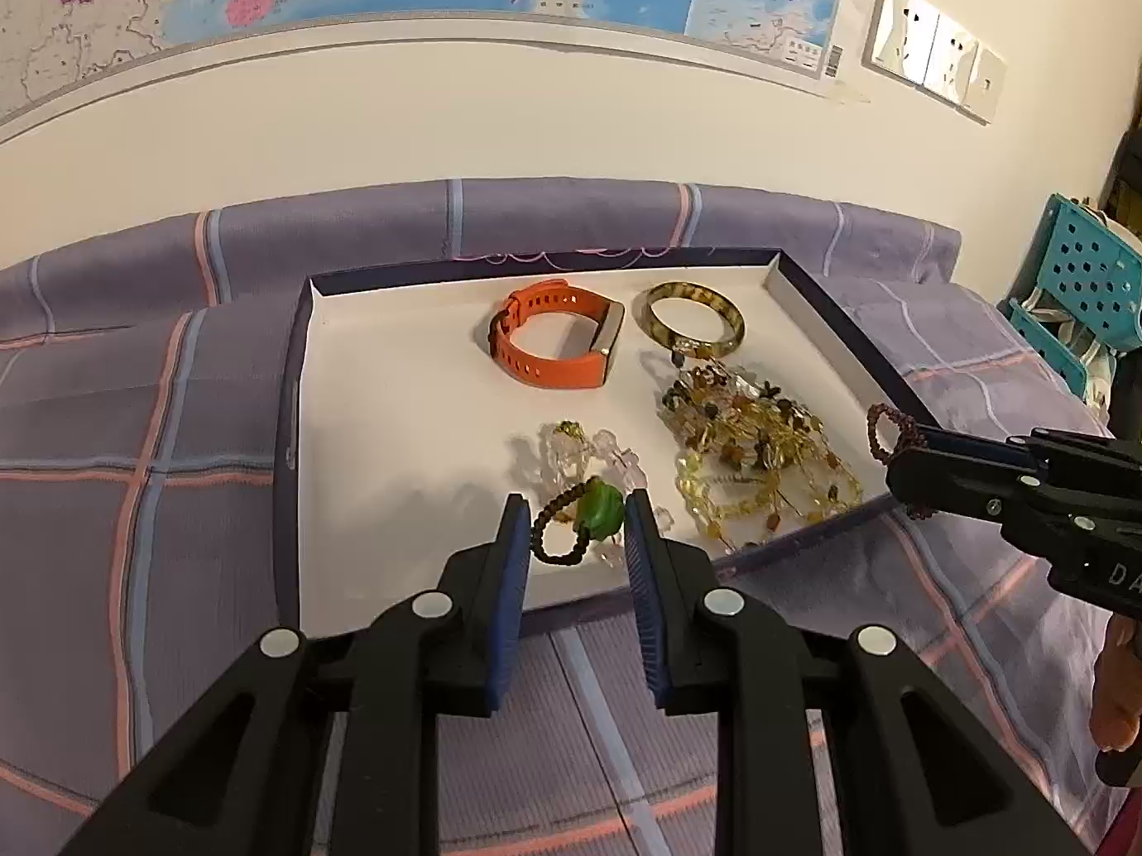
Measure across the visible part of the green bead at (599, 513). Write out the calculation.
Physical size ≈ 1.4 cm
Edges: (589, 535), (613, 486)
Size in pixels = √((613 − 589)² + (535 − 486)²) = 55 px
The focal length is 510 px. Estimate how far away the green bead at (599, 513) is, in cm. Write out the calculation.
Distance = focal length × physical size ÷ size in pixels = 510 × 1.4 ÷ 55 = 13.0 cm
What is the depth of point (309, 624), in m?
0.140
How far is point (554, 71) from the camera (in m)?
0.281
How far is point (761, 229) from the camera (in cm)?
38.0
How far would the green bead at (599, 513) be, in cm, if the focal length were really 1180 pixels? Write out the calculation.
Distance = focal length × physical size ÷ size in pixels = 1180 × 1.4 ÷ 55 = 30.0 cm
